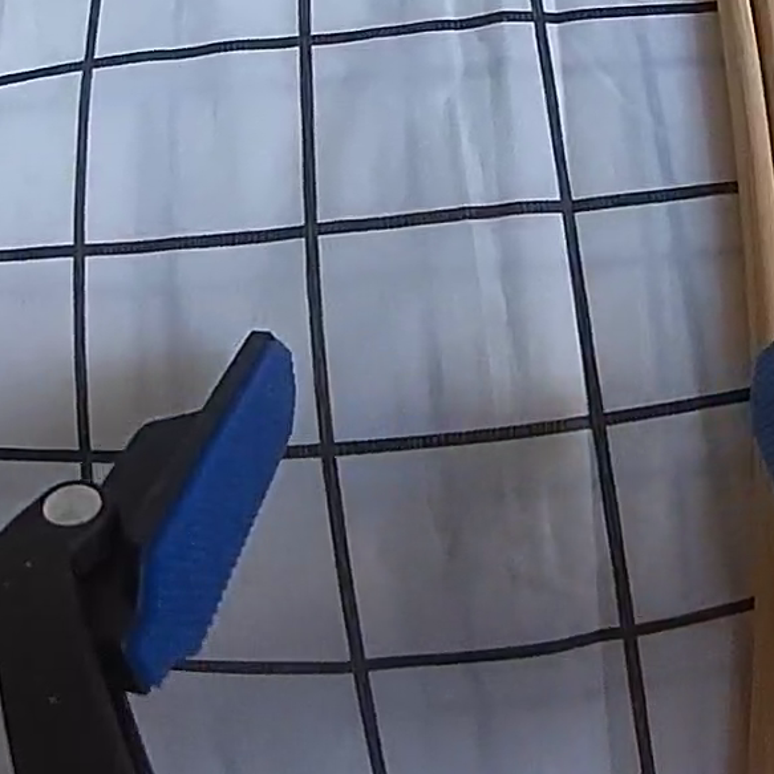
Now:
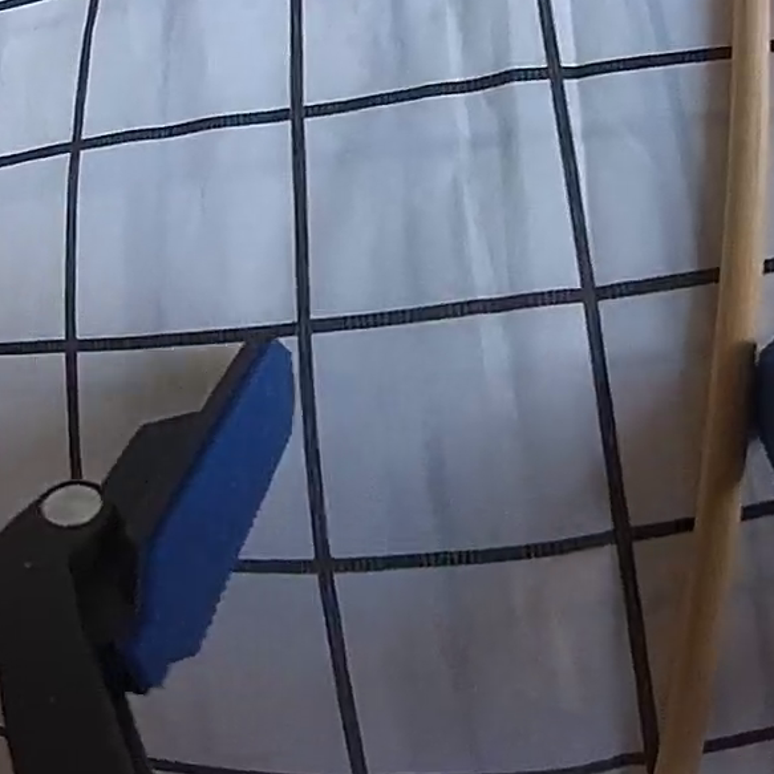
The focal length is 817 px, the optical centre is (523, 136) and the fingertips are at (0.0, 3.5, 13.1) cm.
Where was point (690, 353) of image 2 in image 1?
[656, 258]
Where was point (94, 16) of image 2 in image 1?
out of view
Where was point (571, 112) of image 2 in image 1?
[552, 51]
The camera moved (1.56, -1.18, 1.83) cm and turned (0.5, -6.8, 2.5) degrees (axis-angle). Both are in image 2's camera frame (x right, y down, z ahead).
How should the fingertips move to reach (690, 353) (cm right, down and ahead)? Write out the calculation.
Match in image 1: (656, 258)
Lens distortion: small
Corrected for the turn = (656, 258) rotated by (-0.5, 6.8, -2.5) degrees = (764, 261)
Shift in y = 261 − 353 = -92 px
Pixels from centre = 261 − 136 = 125 px
Depth = (focal length × move down − pixels from centre × move ahead) / shift = (817 × (-1.18) − 125 × 1.83) / (-92) = (-964.06 − 228.75) / (-92) = -1192.81 / (-92) = 13.0 cm
Right of the camera ≈ 2.8 cm
Down from the camera ≈ 3.6 cm
From the fingertips = (right, down, depth) − fingertips = (2.8, 3.6, 13.0) − (0.0, 3.5, 13.1) = (2.8, 0.1, -0.1) cm
Between the fingers? maybe
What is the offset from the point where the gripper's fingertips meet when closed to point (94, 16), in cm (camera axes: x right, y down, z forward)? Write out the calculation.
Match in image 1: out of view, so can't triangulate
Depth by eye ≈ 15.4 cm
Right of the camera ≈ -9.0 cm
Down from the camera ≈ -2.5 cm
From the fingertips = (right, down, depth) − fingertips = (-9.0, -2.5, 15.4) − (0.0, 3.5, 13.1) = (-9.0, -6.0, 2.3) cm
Between the fingers? no
